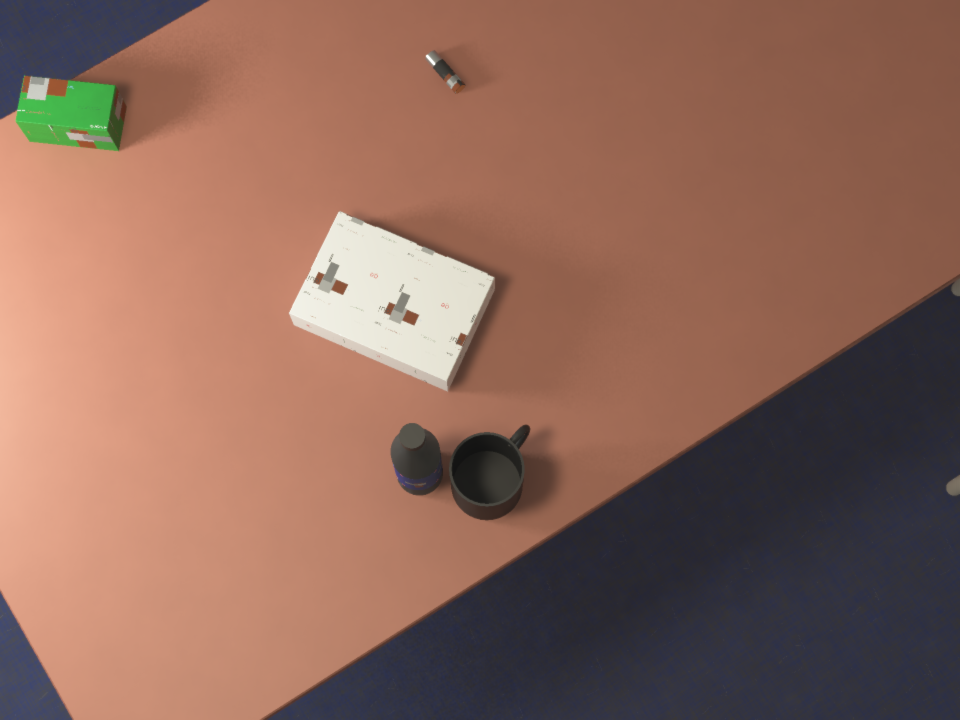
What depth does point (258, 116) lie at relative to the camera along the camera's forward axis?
229.6 centimetres

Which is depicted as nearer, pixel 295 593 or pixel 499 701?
pixel 295 593

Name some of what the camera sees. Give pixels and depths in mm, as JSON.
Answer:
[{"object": "battery", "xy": [445, 71], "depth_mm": 2292}, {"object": "box", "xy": [71, 113], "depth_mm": 2220}]

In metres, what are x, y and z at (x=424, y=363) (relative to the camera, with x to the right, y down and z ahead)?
(-0.070, 0.004, 2.150)

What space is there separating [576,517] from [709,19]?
0.716 m

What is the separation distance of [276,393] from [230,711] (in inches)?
16.02

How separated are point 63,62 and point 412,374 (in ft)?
4.769

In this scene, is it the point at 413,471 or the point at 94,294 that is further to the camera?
the point at 94,294

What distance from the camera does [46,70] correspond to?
129.91 inches

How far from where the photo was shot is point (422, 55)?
91.24 inches

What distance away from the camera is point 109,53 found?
3308 millimetres

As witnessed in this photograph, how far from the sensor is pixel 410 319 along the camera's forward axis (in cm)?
216.4

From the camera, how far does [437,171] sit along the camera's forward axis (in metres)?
2.276

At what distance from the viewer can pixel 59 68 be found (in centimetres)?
330.1

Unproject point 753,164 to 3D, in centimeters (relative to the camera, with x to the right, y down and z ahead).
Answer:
(36.7, -26.2, 227.6)

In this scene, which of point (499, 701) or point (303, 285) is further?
point (499, 701)

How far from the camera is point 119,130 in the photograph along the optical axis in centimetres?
227.5

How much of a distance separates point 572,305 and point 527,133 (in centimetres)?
24.8
